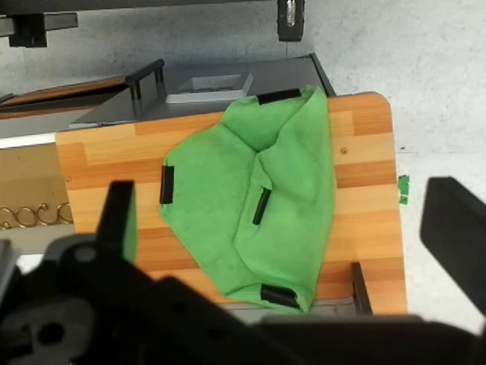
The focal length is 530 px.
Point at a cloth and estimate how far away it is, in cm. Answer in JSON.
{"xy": [261, 152], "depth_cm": 57.5}
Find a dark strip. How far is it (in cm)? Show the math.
Position in the image: (280, 95)
Edges: (257, 100), (300, 91)
Size in pixels = sqrt((300 - 257)**2 + (100 - 91)**2) = 44 px
True size ~ 4.9 cm
Distance from the camera = focal length * true size / size in pixels = 530 * 4.9 / 44 = 59.0 cm
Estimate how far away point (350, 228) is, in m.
0.625
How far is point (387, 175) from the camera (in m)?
0.600
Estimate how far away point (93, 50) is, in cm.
127.7
